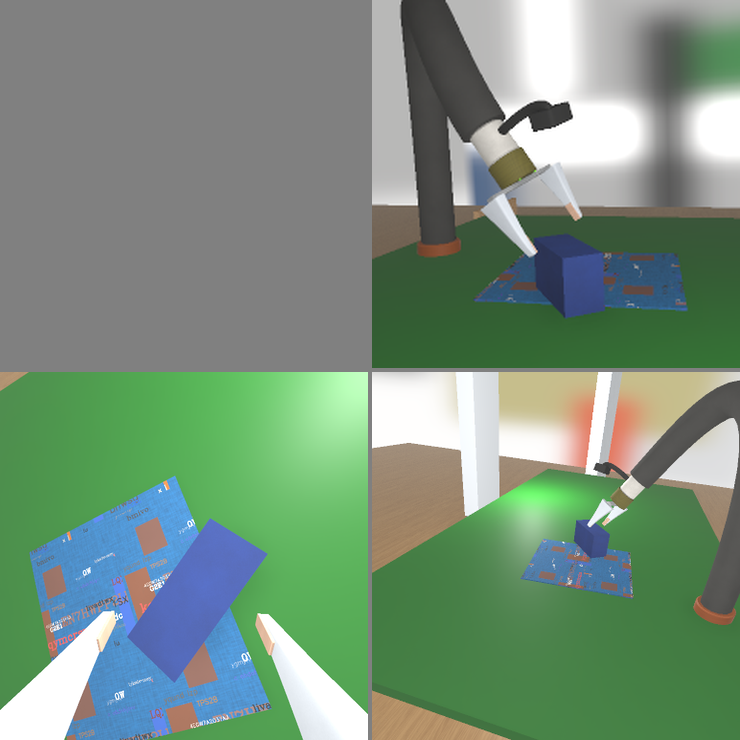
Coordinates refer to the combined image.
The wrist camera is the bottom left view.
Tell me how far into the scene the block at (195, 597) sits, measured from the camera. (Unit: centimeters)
16.2cm
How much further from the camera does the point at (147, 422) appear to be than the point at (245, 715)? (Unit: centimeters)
8.2cm
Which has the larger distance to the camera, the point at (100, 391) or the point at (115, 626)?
the point at (100, 391)
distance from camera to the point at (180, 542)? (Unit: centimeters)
25.2cm
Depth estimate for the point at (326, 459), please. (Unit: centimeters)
22.3cm
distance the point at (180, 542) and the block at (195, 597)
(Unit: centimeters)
10.6cm
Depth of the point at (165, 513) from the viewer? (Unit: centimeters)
26.3cm
